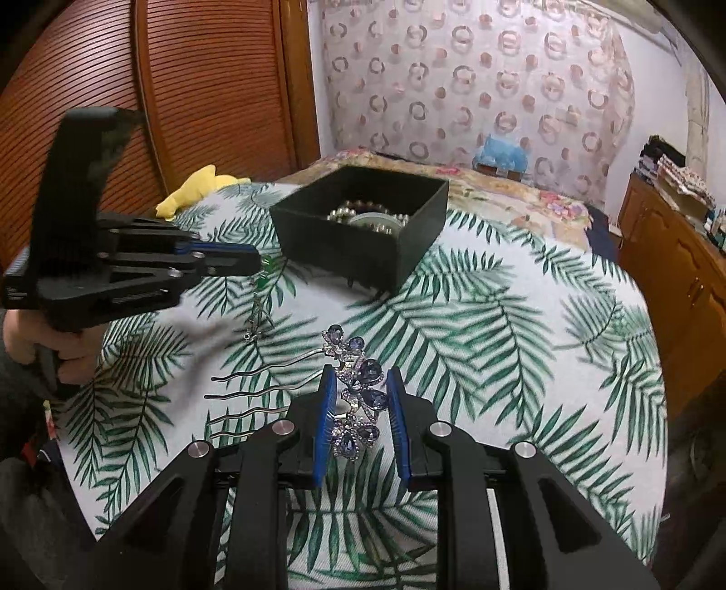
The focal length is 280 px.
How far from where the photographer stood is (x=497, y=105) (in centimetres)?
135.8

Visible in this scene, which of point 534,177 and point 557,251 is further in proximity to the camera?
point 534,177

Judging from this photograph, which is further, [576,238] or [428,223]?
[576,238]

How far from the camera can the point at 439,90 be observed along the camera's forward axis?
145.9 cm

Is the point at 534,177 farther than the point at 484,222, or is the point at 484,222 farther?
the point at 534,177

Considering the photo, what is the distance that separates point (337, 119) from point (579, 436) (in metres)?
2.489

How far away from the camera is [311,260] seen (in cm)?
25.1

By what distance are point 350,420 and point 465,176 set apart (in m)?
1.346

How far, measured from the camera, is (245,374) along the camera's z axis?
18.0cm

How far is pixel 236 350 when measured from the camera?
19.6cm

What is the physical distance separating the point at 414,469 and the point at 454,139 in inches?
84.52

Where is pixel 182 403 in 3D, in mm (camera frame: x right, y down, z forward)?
(-129, 70, 163)

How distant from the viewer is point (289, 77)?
39.64 inches

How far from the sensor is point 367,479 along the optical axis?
5.06 inches

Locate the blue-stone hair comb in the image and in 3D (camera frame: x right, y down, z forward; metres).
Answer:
(358, 400), at (-0.001, 0.041, 0.118)

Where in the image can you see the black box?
(363, 226)

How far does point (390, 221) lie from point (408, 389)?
165 mm

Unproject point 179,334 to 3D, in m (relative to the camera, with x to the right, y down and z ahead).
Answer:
(-0.162, 0.025, 0.210)

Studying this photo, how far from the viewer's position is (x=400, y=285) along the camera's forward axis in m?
0.226
